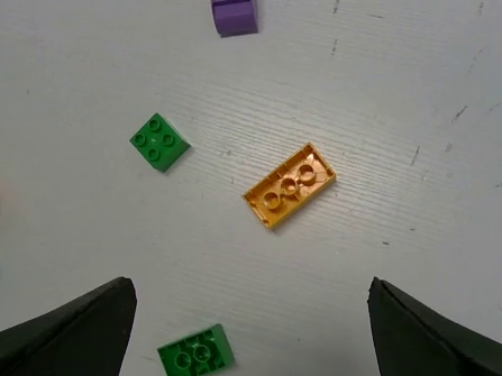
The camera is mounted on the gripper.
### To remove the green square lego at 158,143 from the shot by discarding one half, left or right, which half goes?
left

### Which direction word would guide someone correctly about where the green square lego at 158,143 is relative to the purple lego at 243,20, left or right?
left

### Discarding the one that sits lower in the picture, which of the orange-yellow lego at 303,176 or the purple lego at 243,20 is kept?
the purple lego

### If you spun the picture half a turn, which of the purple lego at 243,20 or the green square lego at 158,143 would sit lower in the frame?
the purple lego

